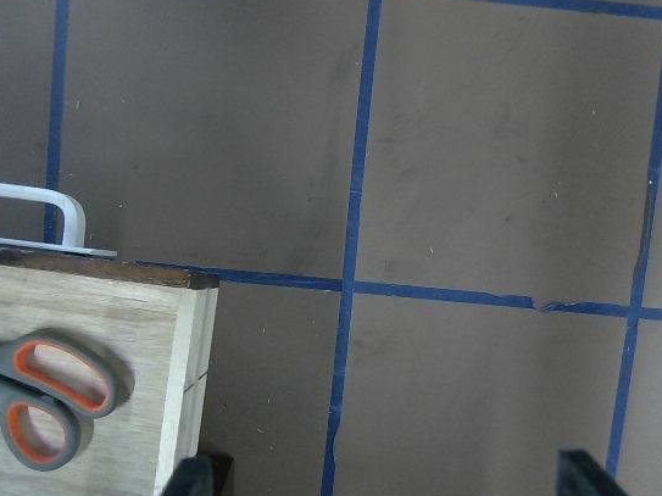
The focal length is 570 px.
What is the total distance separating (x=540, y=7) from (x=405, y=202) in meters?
0.185

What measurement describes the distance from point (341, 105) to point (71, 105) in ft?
0.704

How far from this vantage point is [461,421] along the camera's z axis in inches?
18.62

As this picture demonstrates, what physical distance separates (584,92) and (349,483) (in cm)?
37.6

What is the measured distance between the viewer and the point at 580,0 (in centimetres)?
44.6

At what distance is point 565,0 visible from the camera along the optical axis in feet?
1.464

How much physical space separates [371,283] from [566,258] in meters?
0.161

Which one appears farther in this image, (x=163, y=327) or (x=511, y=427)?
(x=511, y=427)

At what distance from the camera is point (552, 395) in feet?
1.546

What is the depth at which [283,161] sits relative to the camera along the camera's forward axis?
17.96 inches

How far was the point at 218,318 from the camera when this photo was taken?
46.7cm

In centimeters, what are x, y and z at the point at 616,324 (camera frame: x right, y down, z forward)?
(23.7, 6.4, 46.6)

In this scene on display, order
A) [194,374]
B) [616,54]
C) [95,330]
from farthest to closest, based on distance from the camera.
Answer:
[616,54] > [95,330] > [194,374]

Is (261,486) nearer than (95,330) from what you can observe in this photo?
No

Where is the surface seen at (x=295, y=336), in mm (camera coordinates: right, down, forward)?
(-29, 74, 468)

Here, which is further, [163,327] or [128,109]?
[128,109]

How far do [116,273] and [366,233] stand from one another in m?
0.222

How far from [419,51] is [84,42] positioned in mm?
264

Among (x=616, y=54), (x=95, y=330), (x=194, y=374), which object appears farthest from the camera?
(x=616, y=54)

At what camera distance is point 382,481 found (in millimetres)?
477

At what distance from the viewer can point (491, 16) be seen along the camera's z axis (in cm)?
44.7

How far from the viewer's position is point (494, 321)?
1.530 feet

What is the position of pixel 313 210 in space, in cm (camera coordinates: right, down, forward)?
(-1.4, -3.1, 45.9)
